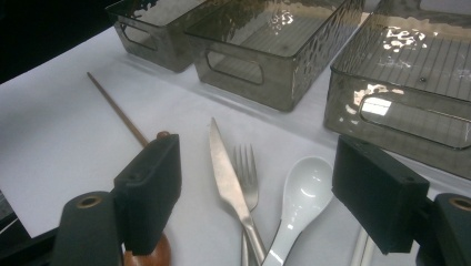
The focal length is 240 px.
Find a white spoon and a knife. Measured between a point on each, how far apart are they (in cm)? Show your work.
White spoon: pixel (308, 185), depth ≈ 21.2 cm
Knife: pixel (229, 188), depth ≈ 21.9 cm
Offset in the image plane ≈ 7.0 cm
Depth offset = 21.9 − 21.2 = 0.7 cm
Distance = √(offset in the image plane² + depth offset²) = √(7.0² + 0.7²) = 7.0 cm
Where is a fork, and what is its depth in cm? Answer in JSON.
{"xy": [244, 160], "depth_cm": 25.5}
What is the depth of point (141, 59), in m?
0.422
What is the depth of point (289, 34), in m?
0.406
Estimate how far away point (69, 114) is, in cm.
34.7
